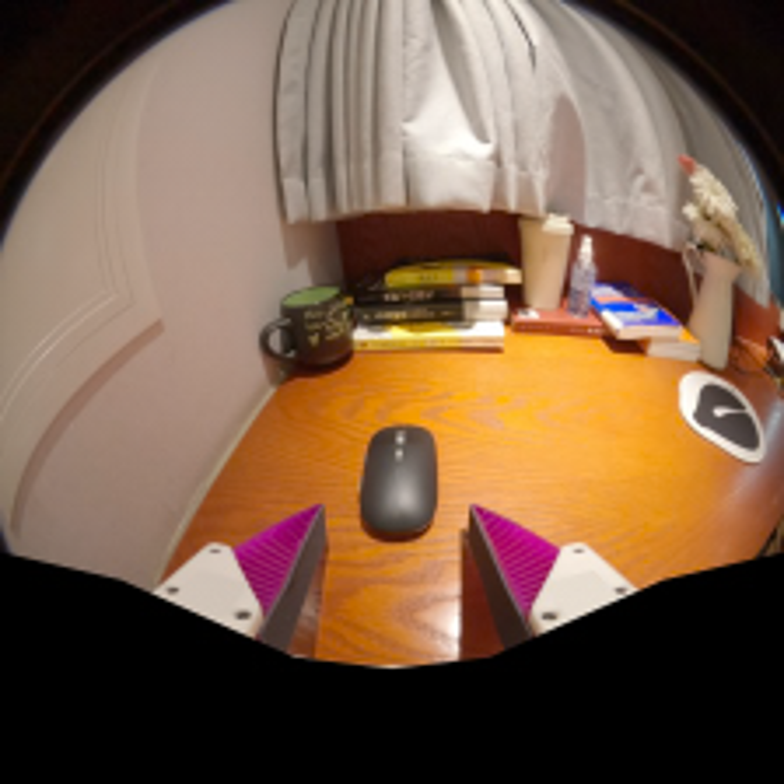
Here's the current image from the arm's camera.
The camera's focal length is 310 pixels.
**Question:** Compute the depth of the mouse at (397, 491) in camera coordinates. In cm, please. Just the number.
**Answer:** 20.8

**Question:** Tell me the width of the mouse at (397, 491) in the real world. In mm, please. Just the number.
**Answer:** 55

